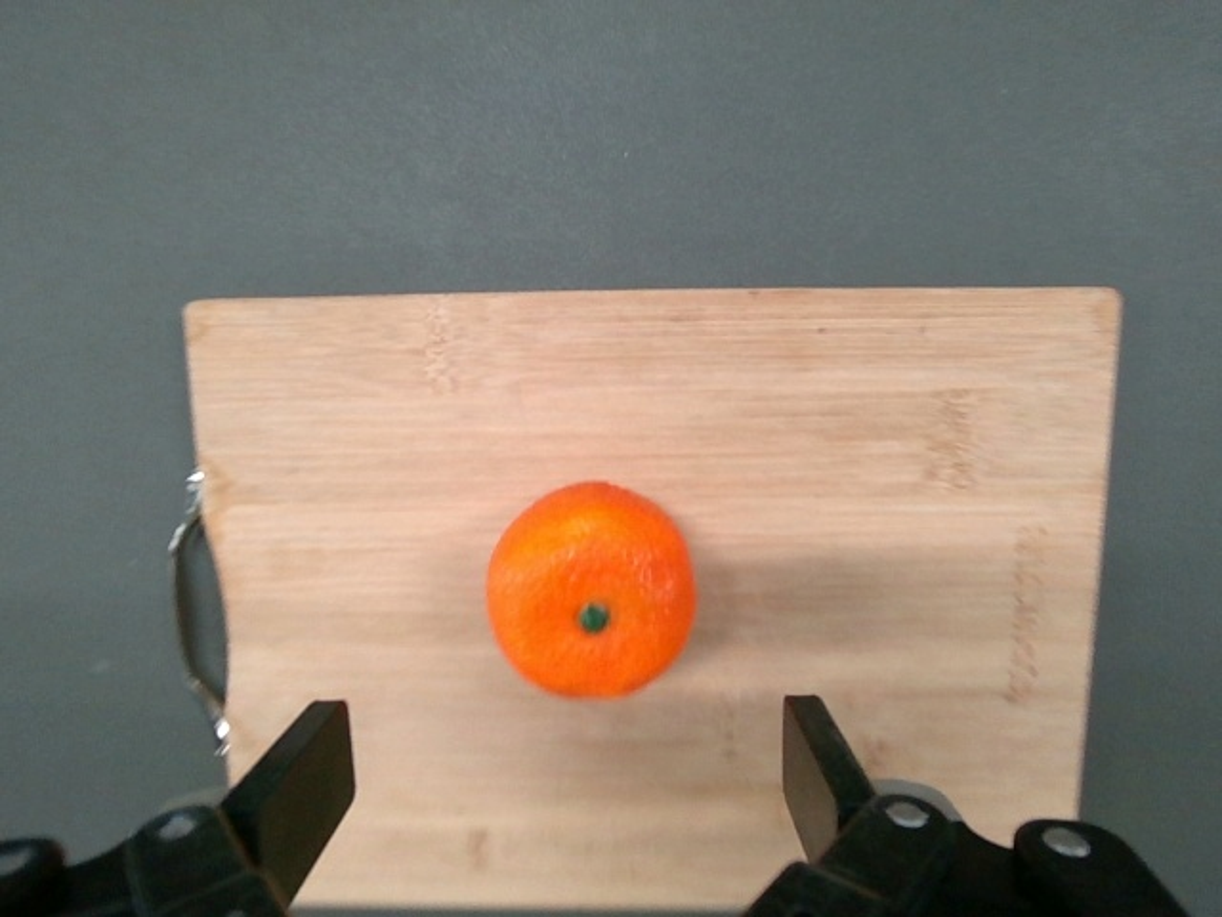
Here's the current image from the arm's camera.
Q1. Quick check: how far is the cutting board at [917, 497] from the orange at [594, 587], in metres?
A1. Somewhere around 0.126m.

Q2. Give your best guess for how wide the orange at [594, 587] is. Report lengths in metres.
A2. Roughly 0.065m.

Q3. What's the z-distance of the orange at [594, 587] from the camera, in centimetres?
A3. Looks like 21.9cm.

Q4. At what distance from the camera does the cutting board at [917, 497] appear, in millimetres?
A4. The cutting board at [917, 497] sits about 266mm away.

